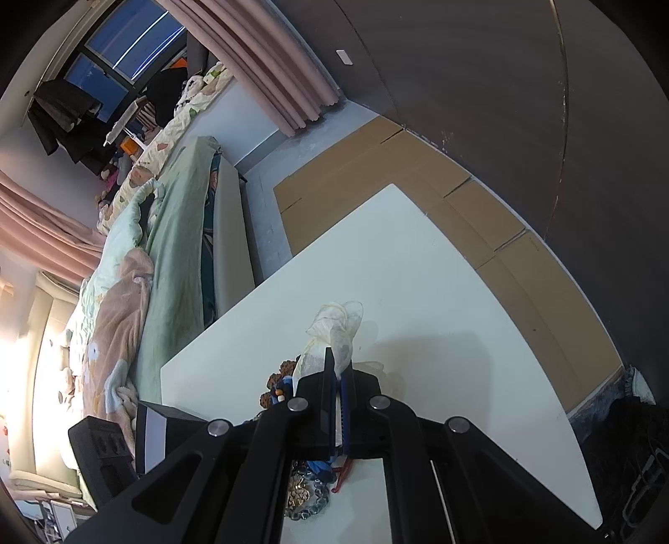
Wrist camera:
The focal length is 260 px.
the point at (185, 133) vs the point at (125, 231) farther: The point at (185, 133).
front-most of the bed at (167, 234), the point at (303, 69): The bed at (167, 234).
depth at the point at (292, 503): 6.3 inches.
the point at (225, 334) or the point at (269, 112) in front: The point at (225, 334).
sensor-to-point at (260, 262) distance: 42.0 inches.
